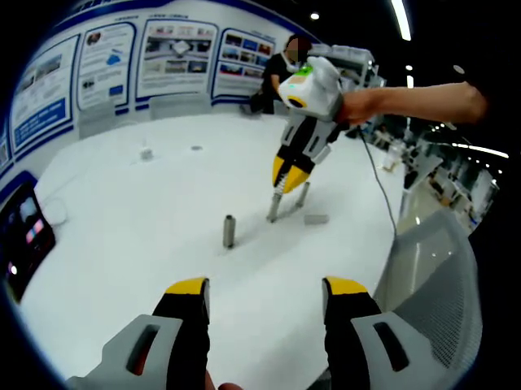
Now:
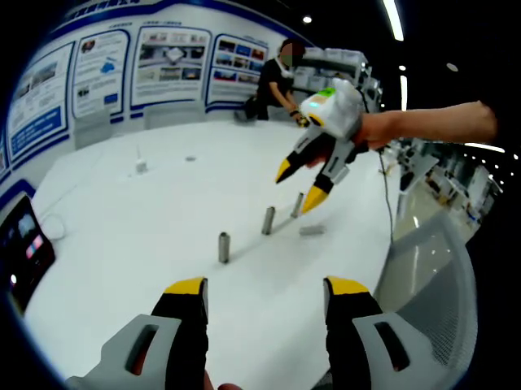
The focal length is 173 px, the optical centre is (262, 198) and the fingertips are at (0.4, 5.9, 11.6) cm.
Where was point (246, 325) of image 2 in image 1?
[248, 314]
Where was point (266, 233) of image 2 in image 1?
[271, 220]
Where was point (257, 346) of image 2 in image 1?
[259, 337]
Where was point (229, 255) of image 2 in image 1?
[234, 239]
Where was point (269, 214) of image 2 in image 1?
[275, 202]
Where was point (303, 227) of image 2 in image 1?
[307, 216]
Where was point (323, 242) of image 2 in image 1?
[327, 232]
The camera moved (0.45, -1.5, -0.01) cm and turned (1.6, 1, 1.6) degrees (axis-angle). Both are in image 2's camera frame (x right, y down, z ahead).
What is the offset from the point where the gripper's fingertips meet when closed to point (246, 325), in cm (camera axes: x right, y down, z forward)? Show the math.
Same point in image 1: (248, 314)
Lens distortion: too large to triangulate
Depth ≈ 17.0 cm
Right of the camera ≈ -2.0 cm
Down from the camera ≈ 15.5 cm
Offset = (right, down, depth) − fingertips = (-2.0, 15.5, 17.0) − (0.4, 5.9, 11.6) = (-2.4, 9.6, 5.4) cm
Would closing now pinch that exact spot? no
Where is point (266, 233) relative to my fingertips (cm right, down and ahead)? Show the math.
Same point in image 1: (271, 220)
Lens distortion: small
Without the rotation = (271, 220) rotated by (-1.6, -1, -1.6) degrees = (269, 225)
Parallax in y = 225 − 233 = -8 px, too small to triangulate
Depth ≈ 30.6 cm
Right of the camera = (x − centre x) × depth / focal length = (266 − 262) × 30.6 / 173 = 0.7 cm
Down from the camera = (y − centre y) × depth / focal length = (233 − 198) × 30.6 / 173 = 6.2 cm
Offset = (right, down, depth) − fingertips = (0.7, 6.2, 30.6) − (0.4, 5.9, 11.6) = (0.3, 0.3, 19.0) cm
Would closing now pinch that exact spot? no
